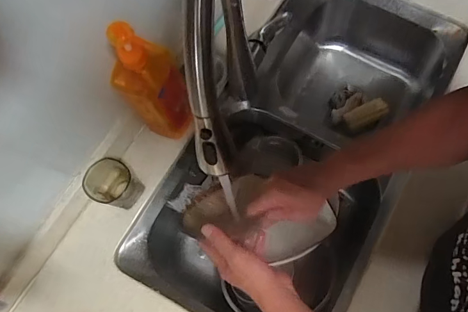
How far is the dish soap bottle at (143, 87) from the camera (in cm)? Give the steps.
Endpoints: (106, 29), (190, 125)
Real size ~ 20.0 cm
Size in the image = sqrt((190 - 106)**2 + (125 - 29)**2) = 128 px
Focal length ~ 360 px
Distance from the camera = focal length * real size / size in the image = 360 * 20.0 / 128 = 56.2 cm
